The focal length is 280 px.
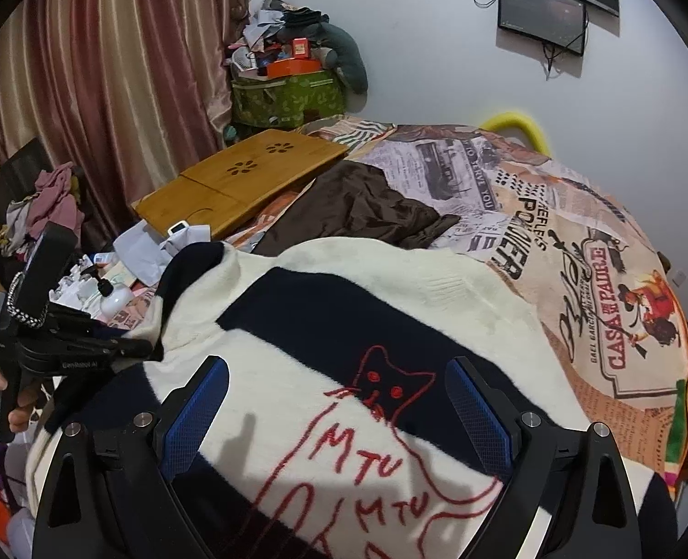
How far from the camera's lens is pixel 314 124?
94.2 cm

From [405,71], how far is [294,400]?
5.250 feet

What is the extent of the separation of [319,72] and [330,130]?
701 mm

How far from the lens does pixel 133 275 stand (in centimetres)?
54.1

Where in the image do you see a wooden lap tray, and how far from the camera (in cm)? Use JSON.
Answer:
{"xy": [240, 183], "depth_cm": 59.8}

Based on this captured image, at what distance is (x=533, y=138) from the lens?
99.8 centimetres

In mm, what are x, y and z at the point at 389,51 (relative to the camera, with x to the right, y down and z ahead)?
(255, -1227, 1135)

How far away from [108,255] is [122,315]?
487 mm

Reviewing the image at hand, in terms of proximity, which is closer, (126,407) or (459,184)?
(126,407)

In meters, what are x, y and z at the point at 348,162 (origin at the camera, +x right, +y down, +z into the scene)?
(0.008, -0.192, 0.435)

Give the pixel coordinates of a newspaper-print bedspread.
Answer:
(586, 256)

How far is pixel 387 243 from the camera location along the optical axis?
0.290 m

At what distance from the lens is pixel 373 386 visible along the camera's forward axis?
188 millimetres

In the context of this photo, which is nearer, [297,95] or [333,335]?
[333,335]

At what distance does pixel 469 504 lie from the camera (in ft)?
0.405

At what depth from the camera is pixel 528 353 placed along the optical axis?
0.762ft

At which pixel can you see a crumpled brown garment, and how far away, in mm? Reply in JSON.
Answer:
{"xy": [368, 205], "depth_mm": 401}

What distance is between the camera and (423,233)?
0.370 m

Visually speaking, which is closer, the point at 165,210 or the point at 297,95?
the point at 165,210

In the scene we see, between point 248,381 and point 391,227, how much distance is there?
0.236 metres
